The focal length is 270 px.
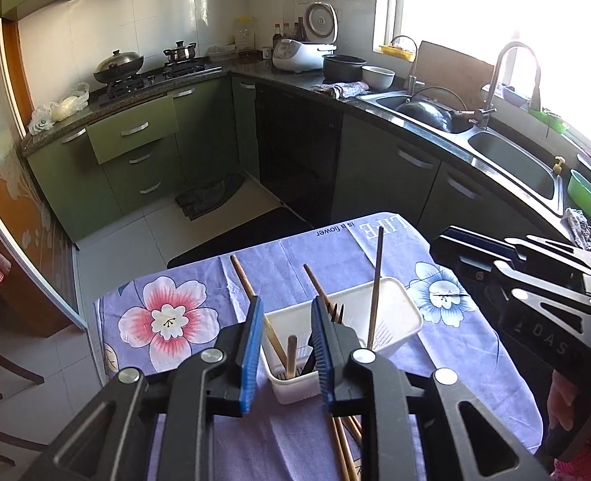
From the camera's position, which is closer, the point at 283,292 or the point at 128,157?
the point at 283,292

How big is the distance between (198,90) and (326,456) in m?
1.616

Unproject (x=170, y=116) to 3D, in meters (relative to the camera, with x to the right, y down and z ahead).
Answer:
(-0.649, -0.649, 1.197)

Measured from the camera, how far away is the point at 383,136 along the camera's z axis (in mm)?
801

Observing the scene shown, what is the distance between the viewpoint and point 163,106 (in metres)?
1.138

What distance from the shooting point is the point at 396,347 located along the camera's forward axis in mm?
223

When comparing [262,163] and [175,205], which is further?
[175,205]

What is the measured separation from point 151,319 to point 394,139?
80.6cm

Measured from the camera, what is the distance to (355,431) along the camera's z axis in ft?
0.891

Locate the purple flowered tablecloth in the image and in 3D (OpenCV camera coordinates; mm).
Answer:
(210, 298), at (-135, 92, 407)

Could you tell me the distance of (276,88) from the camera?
1098 mm

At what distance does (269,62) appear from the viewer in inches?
56.62

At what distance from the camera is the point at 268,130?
1.322 m

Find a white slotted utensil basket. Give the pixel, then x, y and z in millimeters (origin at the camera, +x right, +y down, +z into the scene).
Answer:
(394,307), at (94, 63, 239)

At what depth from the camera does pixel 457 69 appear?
86.8 centimetres

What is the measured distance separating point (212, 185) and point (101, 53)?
1291 millimetres

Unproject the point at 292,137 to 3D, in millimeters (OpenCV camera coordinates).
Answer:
(-10, -475, 1195)

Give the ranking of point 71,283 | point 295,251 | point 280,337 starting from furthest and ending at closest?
1. point 71,283
2. point 295,251
3. point 280,337

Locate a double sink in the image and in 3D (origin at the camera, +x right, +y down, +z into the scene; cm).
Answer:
(509,157), at (84.4, -32.1, 78.0)

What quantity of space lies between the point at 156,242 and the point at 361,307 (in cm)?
149.3
